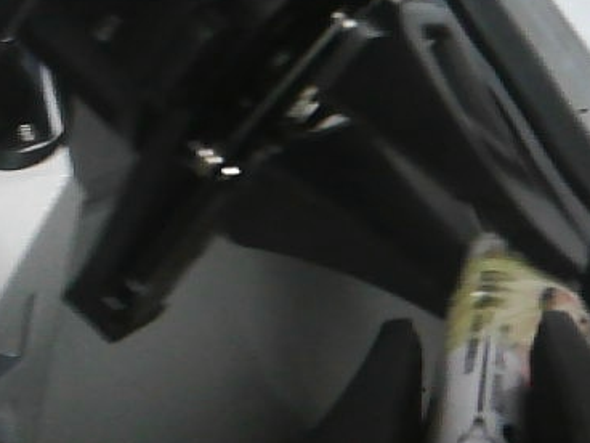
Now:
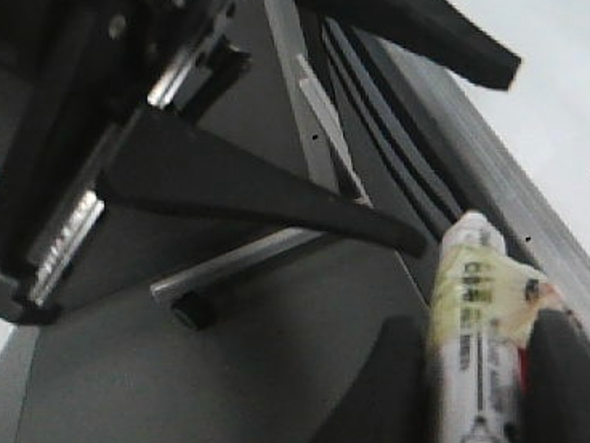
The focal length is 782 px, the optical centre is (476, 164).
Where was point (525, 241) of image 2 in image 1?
[581, 113]
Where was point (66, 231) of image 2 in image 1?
moved
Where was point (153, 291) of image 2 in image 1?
hidden
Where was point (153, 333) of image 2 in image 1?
hidden
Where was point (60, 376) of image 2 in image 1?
hidden
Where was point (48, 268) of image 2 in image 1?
moved
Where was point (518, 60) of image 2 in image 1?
moved
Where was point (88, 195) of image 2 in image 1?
moved
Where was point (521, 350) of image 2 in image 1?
on the gripper
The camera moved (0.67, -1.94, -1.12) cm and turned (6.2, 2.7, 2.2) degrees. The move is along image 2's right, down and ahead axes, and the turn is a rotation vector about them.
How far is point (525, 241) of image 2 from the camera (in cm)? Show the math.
In image 1: (581, 113)
Lens distortion: small
With the camera's turn undone = (581, 113) rotated by (-6.2, -2.7, -2.2) degrees = (543, 194)
Parallax in y = 194 - 241 = -47 px
Pixels from centre = 194 - 164 = 30 px
Depth = (focal length * move down - pixels from centre * move ahead) / parallax = (782 * (-1.94) - 30 * (-1.12)) / (-47) = (-1517.08 - (-33.6)) / (-47) = -1483.48 / (-47) = 31.6 cm
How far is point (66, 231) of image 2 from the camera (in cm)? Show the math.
In image 1: it moved, so can't triangulate
Depth ~ 17.7 cm
